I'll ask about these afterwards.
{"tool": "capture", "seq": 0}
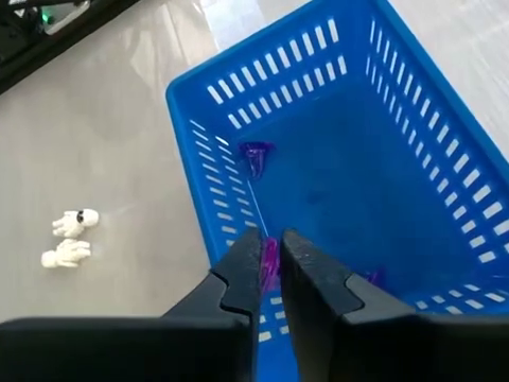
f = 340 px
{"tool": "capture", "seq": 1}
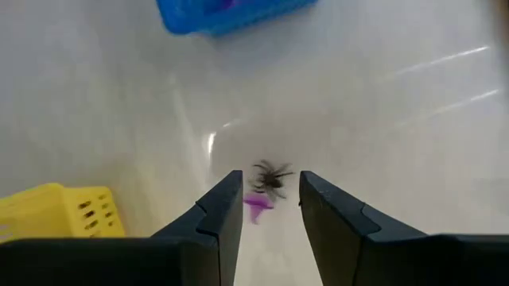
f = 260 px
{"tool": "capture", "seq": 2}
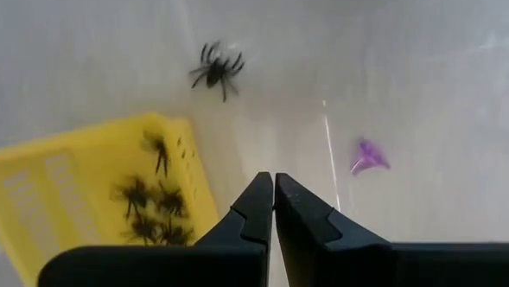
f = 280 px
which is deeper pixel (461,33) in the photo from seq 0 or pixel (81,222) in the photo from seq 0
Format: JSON {"result": "pixel (81,222) in the photo from seq 0"}
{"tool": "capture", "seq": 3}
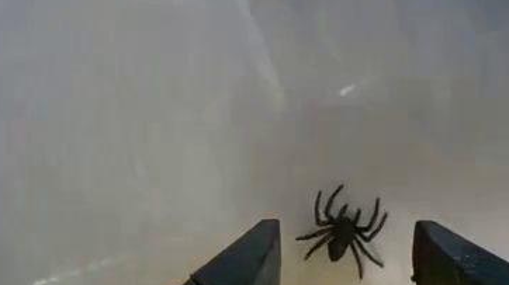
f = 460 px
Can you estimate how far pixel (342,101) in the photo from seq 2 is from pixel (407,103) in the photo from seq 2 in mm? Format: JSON {"result_mm": 38}
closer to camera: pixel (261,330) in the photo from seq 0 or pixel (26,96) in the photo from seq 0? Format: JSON {"result": "pixel (261,330) in the photo from seq 0"}
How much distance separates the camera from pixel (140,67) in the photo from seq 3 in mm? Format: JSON {"result_mm": 178}
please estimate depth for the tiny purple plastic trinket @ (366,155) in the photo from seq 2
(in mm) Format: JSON {"result_mm": 178}
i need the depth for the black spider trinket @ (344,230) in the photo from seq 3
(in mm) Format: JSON {"result_mm": 159}
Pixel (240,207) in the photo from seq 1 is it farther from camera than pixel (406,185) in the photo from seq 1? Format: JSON {"result": false}
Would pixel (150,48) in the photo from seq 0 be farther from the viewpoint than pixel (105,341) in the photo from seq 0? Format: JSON {"result": true}
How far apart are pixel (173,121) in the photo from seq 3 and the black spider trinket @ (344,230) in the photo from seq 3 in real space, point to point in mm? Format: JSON {"result_mm": 75}
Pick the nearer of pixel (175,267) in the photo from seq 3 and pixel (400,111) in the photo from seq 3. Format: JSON {"result": "pixel (400,111) in the photo from seq 3"}
